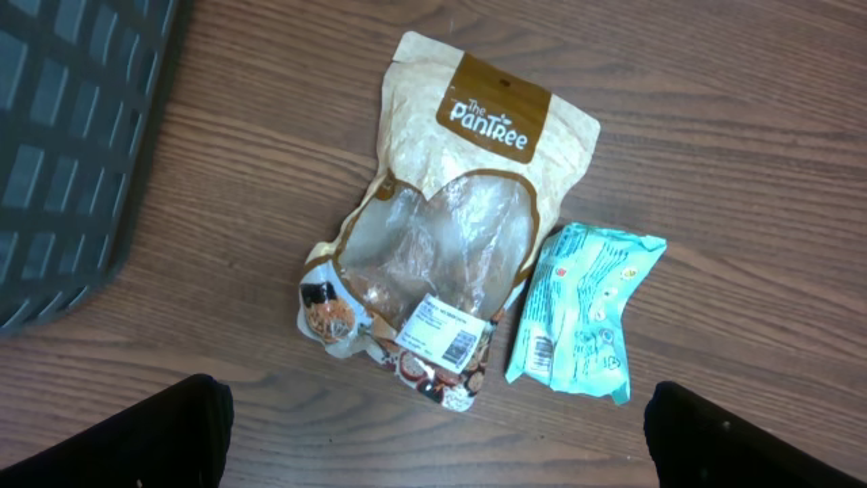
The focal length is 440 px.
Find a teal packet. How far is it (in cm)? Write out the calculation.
Position in the image: (598, 262)
Endpoints: (566, 391), (605, 229)
Size in pixels = sqrt((605 - 566)**2 + (391 - 229)**2) = 167 px
Actual size ~ 11.0 cm
Distance from the camera = focal length * actual size / size in pixels = 440 * 11.0 / 167 = 29.0 cm
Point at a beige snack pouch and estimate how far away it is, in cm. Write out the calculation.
Position in the image: (413, 282)
Endpoints: (375, 359), (507, 74)
Size in pixels = sqrt((507 - 375)**2 + (359 - 74)**2) = 314 px
Actual size ~ 21.1 cm
Distance from the camera = focal length * actual size / size in pixels = 440 * 21.1 / 314 = 29.6 cm
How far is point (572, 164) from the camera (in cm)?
30.2
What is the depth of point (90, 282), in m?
0.245
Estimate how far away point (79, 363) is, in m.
0.291
